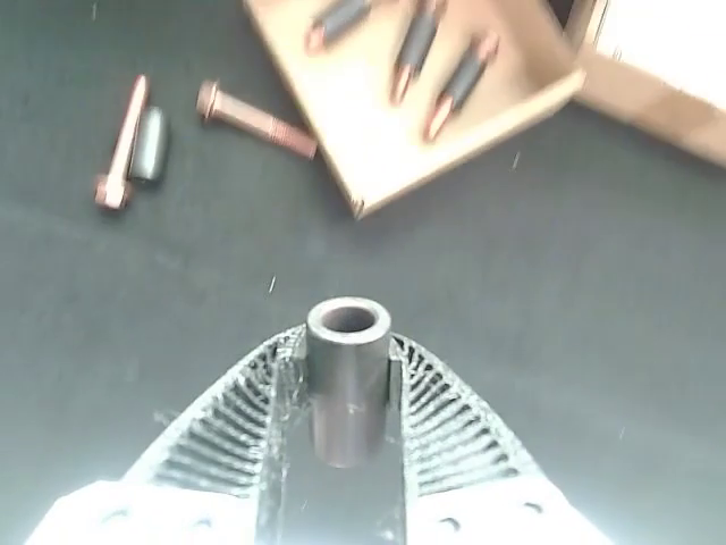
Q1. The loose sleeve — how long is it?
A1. Roughly 1.7 in.

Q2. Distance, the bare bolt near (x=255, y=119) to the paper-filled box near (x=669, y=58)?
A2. 10.2 in

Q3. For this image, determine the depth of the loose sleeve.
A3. Approximately 11.7 in.

